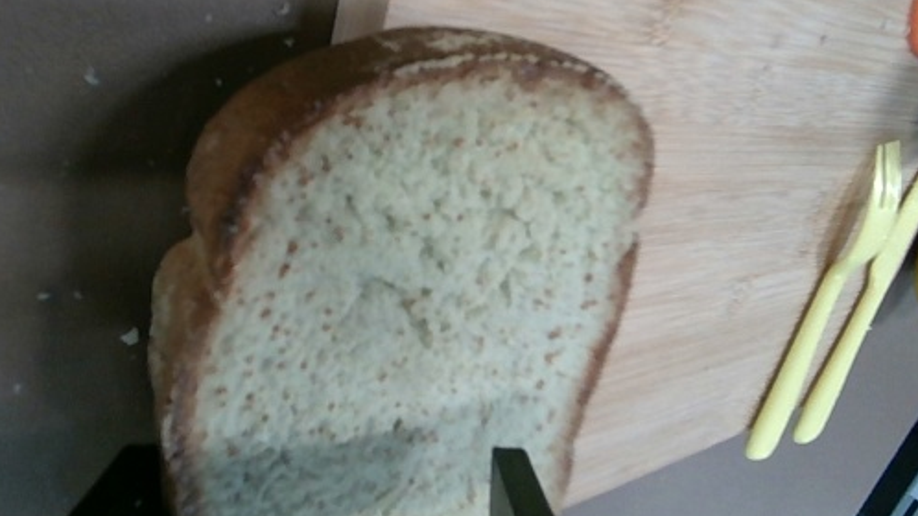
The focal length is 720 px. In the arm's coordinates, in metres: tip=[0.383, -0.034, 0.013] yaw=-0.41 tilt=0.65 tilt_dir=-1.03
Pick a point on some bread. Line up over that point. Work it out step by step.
Bread: at (388, 301)
Spot straight below the gripper: (331, 476)
Error right in the image ≈ 0.006 m
Error up in the image ≈ 0.054 m
Image right, in the arm's axes = (cos(yaw), sin(yaw)) = (cos(-0.41), sin(-0.41)) = (0.917, -0.399)
Image up, in the arm's axes = (-sin(yaw), cos(yaw)) = (0.399, 0.917)
Move = error right × image right + error up × image up = 0.006 × (0.917, -0.399) + 0.054 × (0.399, 0.917) = (0.027, 0.047) m
Target = tip + move = (0.383, -0.034) + (0.027, 0.047) = (0.410, 0.013) m
Length of the move = √(0.027² + 0.047²) = 0.054 m
Lined up before moving (within 0.02 m)? 0.054 ≥ 0.02, so no
